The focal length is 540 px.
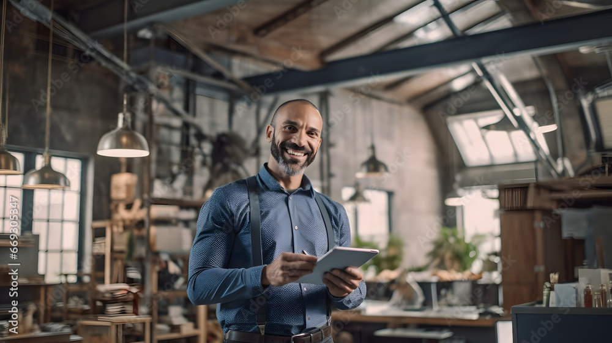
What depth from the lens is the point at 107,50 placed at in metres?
7.11

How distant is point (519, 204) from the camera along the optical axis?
213 inches

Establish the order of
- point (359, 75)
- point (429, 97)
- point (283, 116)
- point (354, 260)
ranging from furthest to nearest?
point (429, 97) > point (359, 75) > point (283, 116) > point (354, 260)

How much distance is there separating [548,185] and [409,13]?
4478 mm

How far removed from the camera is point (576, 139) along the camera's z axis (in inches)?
373

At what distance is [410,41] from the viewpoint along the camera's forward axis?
9977 millimetres

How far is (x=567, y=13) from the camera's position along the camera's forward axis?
22.2ft

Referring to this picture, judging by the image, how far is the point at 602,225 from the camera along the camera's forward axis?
479 centimetres

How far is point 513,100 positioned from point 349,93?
3223 mm

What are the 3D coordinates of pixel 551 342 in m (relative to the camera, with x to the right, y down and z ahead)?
(1.62, 1.13, 3.56)

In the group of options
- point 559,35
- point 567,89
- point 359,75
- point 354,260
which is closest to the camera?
point 354,260

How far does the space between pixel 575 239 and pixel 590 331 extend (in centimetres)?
235

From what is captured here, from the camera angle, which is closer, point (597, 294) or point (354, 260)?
point (354, 260)

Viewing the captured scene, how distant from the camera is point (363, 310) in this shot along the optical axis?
276 inches

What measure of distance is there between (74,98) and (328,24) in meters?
4.13

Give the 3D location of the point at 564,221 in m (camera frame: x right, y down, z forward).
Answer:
(2.48, 0.48, 5.20)

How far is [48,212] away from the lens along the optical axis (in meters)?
6.01

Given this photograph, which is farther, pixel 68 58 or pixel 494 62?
pixel 494 62

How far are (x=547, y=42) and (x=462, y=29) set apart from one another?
324 centimetres

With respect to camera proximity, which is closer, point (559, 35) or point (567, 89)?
point (559, 35)

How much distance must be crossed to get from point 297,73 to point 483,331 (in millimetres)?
4689

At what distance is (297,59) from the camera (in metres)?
9.23

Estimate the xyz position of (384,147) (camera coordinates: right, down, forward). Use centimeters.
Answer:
(171, -52, 1188)
